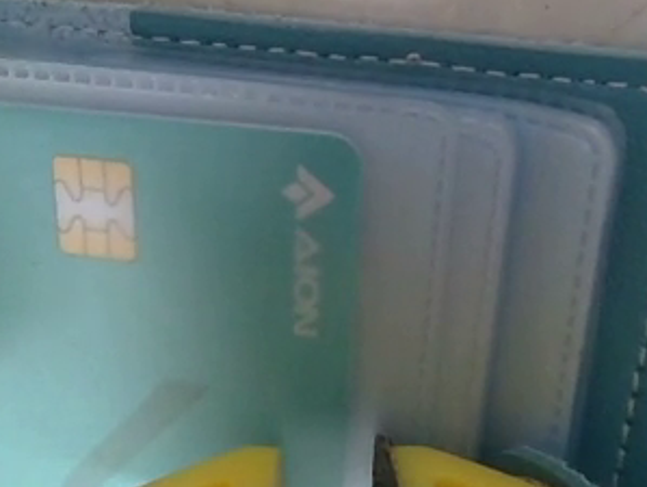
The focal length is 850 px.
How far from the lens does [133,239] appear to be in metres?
0.09

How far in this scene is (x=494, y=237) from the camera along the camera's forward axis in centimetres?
8.0

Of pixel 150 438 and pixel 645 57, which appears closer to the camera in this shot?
pixel 645 57

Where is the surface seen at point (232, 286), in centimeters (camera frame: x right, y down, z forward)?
(-0.9, 0.4, 8.6)

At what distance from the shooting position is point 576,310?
0.274ft

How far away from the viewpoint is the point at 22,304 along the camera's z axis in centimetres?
9.2

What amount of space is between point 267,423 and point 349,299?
18mm

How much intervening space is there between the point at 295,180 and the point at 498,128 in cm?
1.9

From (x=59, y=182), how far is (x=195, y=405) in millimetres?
28

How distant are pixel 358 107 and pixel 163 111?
0.02m

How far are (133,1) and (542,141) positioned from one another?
44mm

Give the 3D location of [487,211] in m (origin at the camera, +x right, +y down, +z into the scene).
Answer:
(0.015, -0.003, 0.080)

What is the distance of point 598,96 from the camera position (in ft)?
0.25

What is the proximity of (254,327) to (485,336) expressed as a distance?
0.02 meters

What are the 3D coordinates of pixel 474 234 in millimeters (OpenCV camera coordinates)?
(14, -1, 81)

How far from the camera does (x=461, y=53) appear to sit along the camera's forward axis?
0.08 meters

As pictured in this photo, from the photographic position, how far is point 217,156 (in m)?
0.08

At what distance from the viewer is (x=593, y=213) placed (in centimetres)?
7.9

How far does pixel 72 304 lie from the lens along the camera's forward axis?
91 mm
